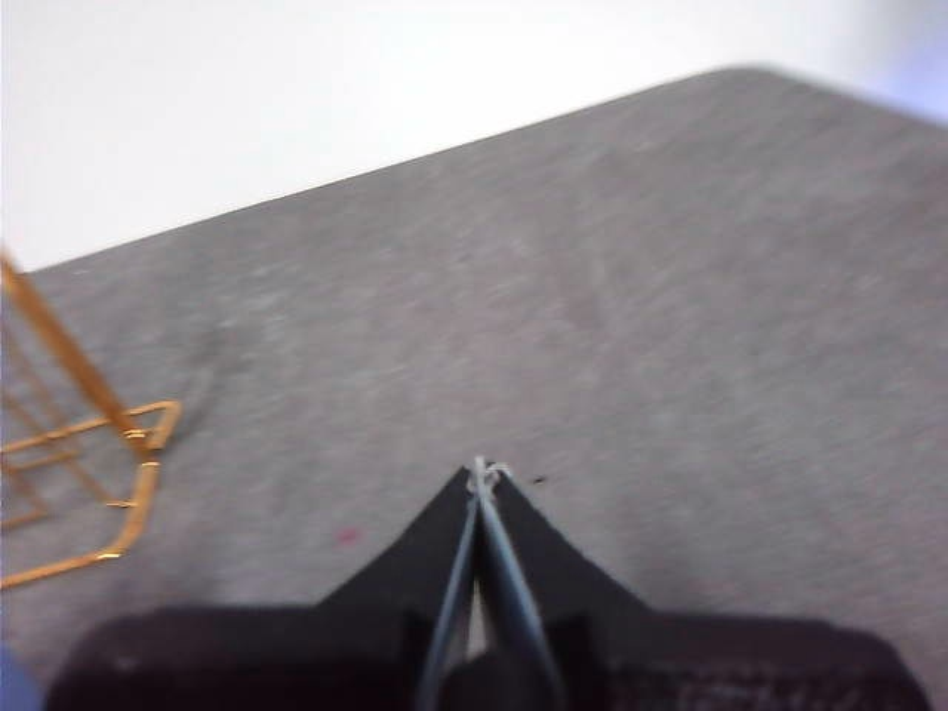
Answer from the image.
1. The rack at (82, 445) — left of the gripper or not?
Yes
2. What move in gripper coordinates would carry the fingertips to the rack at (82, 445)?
Left: 24.7 centimeters, down: 12.9 centimeters and forward: 24.9 centimeters
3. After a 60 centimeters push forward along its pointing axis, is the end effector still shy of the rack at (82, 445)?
No
